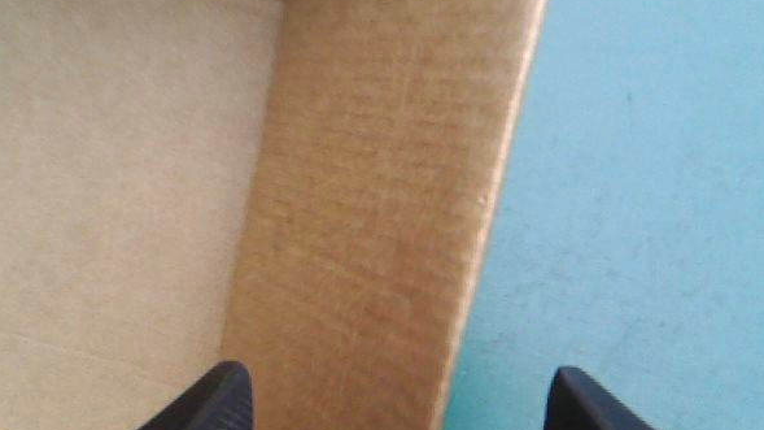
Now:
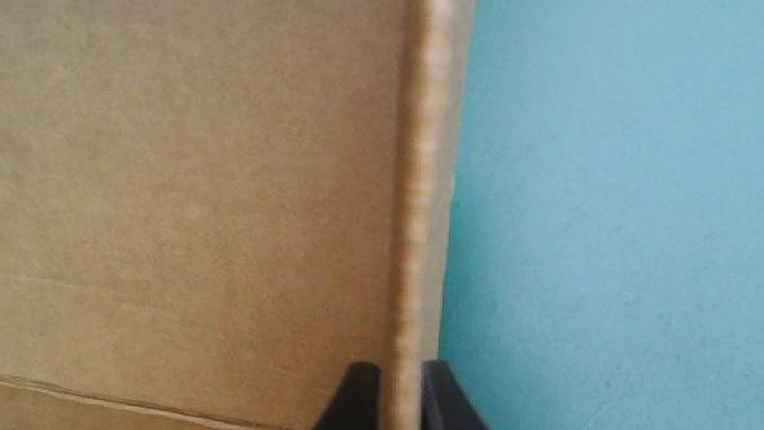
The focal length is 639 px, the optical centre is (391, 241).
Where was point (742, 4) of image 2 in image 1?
out of view
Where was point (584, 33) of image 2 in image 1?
out of view
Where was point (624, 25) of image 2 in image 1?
out of view
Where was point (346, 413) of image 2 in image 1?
on the gripper
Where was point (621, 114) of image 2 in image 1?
out of view
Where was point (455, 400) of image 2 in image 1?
on the gripper
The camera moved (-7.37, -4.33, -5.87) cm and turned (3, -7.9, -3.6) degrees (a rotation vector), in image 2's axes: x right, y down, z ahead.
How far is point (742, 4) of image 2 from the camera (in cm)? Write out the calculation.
In image 1: out of view, so can't triangulate
Estimated depth ≈ 32.7 cm
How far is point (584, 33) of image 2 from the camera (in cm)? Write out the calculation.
In image 1: out of view, so can't triangulate
Estimated depth ≈ 33.6 cm
